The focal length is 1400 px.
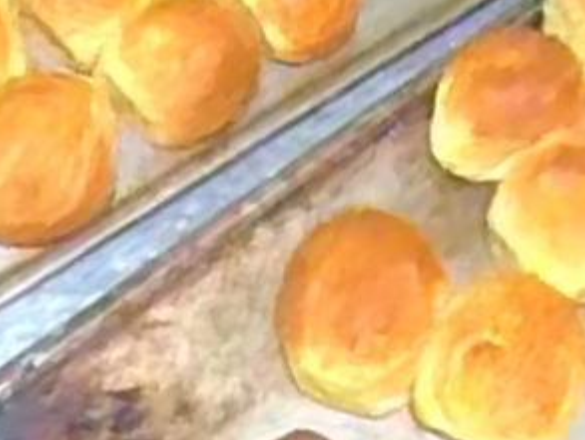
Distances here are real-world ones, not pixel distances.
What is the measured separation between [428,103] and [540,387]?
0.14m

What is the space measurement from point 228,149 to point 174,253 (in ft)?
0.17

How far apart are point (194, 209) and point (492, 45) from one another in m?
0.15

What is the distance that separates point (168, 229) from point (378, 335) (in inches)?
4.11

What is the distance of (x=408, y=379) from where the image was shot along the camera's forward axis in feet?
1.80

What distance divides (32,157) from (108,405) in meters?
0.10

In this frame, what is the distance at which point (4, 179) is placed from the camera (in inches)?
22.07

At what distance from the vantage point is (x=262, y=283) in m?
0.58

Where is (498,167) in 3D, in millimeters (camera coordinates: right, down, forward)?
(86, -22, 595)

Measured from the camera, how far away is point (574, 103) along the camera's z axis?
60.5cm

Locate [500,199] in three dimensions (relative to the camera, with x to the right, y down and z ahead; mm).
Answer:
(86, -9, 588)

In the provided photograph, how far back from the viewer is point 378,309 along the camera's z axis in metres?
0.54

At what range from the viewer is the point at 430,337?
0.55 m

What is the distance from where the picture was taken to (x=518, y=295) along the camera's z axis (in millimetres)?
563

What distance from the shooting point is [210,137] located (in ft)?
1.97

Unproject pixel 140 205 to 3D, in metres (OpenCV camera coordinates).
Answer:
(-0.064, -0.006, 0.588)

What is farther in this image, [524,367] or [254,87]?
[254,87]

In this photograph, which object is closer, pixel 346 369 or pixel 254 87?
pixel 346 369

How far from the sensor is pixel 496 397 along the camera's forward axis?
0.54m

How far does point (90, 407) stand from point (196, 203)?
0.10 meters
